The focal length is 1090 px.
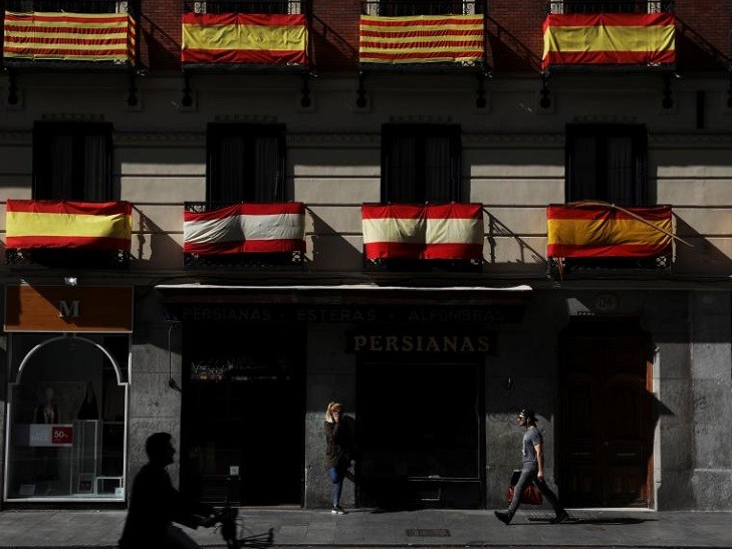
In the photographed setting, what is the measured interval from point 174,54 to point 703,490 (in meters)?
12.1

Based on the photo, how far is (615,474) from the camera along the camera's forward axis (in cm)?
1959

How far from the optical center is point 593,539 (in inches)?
649

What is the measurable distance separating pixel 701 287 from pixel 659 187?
192cm

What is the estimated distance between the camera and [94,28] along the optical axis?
18968 millimetres

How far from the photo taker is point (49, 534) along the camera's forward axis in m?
17.0

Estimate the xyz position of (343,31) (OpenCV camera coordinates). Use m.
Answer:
(-0.40, -4.38, 19.65)

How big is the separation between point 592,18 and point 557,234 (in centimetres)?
380

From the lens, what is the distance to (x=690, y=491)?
63.0ft

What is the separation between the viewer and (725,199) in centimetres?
1946

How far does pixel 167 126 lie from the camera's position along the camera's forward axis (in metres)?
19.5

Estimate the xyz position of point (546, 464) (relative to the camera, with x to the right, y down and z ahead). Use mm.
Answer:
(3173, 3332, 19230)

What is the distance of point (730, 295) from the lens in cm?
1933

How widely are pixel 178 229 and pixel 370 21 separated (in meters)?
5.00

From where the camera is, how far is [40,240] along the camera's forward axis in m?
18.8

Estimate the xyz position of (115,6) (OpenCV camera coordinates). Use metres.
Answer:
(-4.49, -4.82, 19.55)

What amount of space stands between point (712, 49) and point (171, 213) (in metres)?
10.1

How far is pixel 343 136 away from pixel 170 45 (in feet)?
11.7
